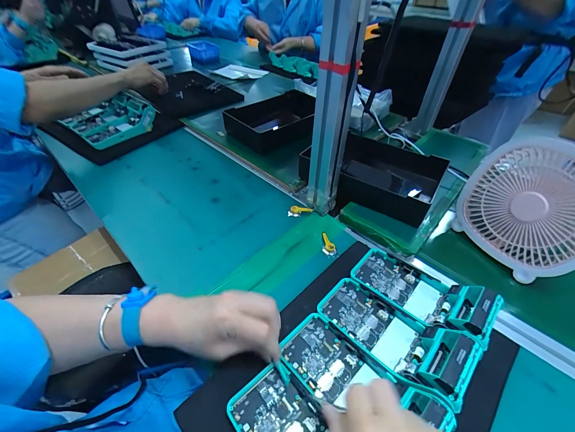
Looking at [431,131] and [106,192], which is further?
[431,131]

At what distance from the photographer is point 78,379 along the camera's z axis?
0.417 m

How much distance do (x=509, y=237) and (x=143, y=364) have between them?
0.681 metres

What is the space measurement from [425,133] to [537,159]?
382 millimetres

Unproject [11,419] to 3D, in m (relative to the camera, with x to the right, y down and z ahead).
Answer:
(-0.212, 0.156, 0.205)

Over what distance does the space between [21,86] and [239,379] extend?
68.5cm

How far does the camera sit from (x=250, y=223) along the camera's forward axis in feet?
1.639

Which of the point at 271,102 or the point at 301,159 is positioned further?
the point at 271,102

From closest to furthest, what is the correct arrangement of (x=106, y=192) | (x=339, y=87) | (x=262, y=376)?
(x=262, y=376) < (x=339, y=87) < (x=106, y=192)

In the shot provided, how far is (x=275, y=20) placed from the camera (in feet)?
3.893

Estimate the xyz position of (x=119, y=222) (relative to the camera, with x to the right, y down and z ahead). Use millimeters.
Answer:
(-316, 12, 503)

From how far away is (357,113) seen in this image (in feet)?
2.231

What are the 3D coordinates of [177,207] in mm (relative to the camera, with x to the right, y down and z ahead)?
(-217, -16, 527)

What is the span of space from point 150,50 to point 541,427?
146.9cm

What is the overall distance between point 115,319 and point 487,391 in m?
0.439

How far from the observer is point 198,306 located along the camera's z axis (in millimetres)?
293

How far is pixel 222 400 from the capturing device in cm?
28.7

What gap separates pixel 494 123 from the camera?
42.45 inches

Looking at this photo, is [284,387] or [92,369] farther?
[92,369]

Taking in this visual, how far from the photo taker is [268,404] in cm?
28.5

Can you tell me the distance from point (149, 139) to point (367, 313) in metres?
0.668

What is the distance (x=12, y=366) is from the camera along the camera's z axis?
243mm

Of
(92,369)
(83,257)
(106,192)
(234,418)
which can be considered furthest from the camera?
(83,257)
